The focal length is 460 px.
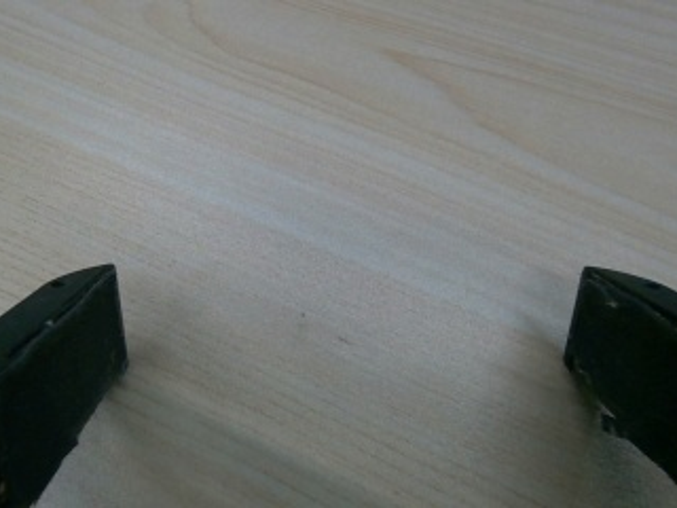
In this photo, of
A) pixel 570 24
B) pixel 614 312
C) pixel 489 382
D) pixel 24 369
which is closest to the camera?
pixel 24 369

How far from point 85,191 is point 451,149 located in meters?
0.097

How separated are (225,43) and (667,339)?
0.440 ft

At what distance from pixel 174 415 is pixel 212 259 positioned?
0.118ft

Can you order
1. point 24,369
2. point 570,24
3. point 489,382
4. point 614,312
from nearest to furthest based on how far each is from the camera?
point 24,369
point 614,312
point 489,382
point 570,24

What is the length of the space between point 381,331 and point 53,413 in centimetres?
6.5

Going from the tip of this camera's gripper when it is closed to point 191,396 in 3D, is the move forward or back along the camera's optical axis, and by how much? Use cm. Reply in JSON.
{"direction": "back", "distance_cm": 2.0}

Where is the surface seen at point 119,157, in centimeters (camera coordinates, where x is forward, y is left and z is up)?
(11.9, 5.9, 2.6)

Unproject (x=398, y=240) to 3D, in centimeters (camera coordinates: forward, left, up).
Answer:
(11.3, -1.4, 0.3)

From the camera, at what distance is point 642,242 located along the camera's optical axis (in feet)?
0.386

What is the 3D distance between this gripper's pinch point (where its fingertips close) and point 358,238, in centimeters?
1.1

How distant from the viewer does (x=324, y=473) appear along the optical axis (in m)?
0.089

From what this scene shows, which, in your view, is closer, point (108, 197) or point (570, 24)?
point (108, 197)

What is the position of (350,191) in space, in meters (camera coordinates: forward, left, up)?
(0.119, -0.003, 0.016)

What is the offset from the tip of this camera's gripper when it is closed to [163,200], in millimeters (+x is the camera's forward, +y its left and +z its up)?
(1, 45, 20)

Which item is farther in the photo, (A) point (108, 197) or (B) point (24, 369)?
(A) point (108, 197)

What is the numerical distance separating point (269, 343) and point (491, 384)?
4.8cm

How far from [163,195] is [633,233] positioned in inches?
4.64

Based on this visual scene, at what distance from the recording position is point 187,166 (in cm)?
11.9

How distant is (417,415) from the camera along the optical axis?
0.095 m

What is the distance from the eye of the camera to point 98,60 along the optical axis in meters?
0.134

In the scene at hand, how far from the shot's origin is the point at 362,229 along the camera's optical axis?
0.114 m

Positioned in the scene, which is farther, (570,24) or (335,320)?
(570,24)

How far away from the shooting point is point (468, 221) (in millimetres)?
117

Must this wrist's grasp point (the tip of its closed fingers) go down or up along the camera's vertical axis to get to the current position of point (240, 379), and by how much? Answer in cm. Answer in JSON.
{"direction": "down", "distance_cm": 2.0}

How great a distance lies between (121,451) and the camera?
0.088 metres

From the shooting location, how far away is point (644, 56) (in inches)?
5.85
